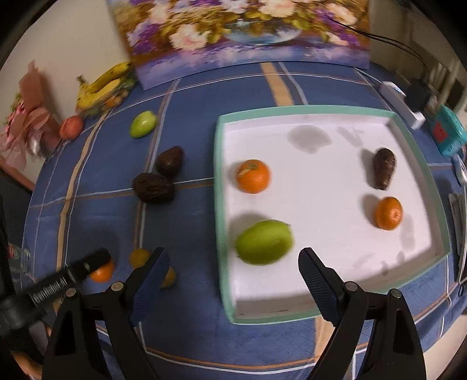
Question: Is the brown fruit at (384,168) lost if only the left half of the frame is kept?
Answer: yes

Question: If you traced a finger across the picture starting from its left side, would it hit the brown fruit at (384,168) after the big green fruit at (264,242)?
Answer: yes

Question: If objects in the photo were listed from top to bottom, which of the big green fruit at (264,242) or the leaf would come later?
Answer: the big green fruit

Question: Taking x to grow rightward, would the offset dx = x_object - x_centre for the white tray at (321,181) be positive or negative?
Answer: positive

Question: Sweeping a ruler's edge bottom-to-top across the picture, which object does it meet first, the big green fruit at (264,242) or the leaf?
Answer: the big green fruit

